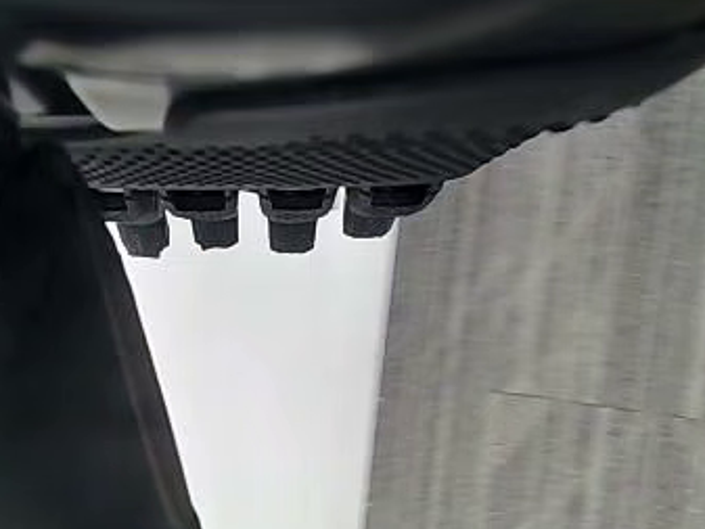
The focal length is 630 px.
Input: Find the real distance, not the image one, between the point at (473, 90) and the point at (180, 134).
Output: approx 3 centimeters
Input: Is the point at (442, 356) less than 100 centimeters from the camera? Write 1 for yes and 0 for no.
Output: 1
Input: How far into the scene is the point at (216, 101), counting from the camera?
Output: It's 6 centimeters away.
Input: Between the point at (226, 34) and the point at (287, 444), which is further from where the shot was taken?
Output: The point at (287, 444) is further away.
Input: Please determine how far apart the point at (216, 101) and the point at (611, 494) are.
Output: Roughly 68 centimeters.
Input: what is distance of the point at (473, 90) to the camera
Output: The camera is 6 centimeters from the point at (473, 90).
